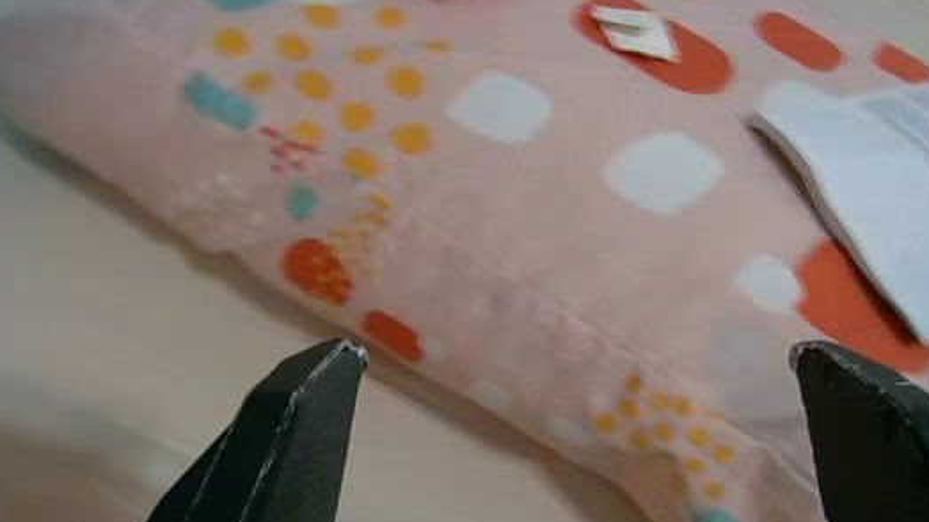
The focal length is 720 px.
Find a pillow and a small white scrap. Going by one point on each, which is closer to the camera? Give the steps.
Pillow: at (547, 213), depth ≈ 29.0 cm
Small white scrap: at (635, 31), depth ≈ 33.5 cm
Compare the depths: 29.0 < 33.5
Closer: pillow
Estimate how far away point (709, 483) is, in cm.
27.2
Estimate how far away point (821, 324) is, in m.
0.273
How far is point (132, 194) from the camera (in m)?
0.348
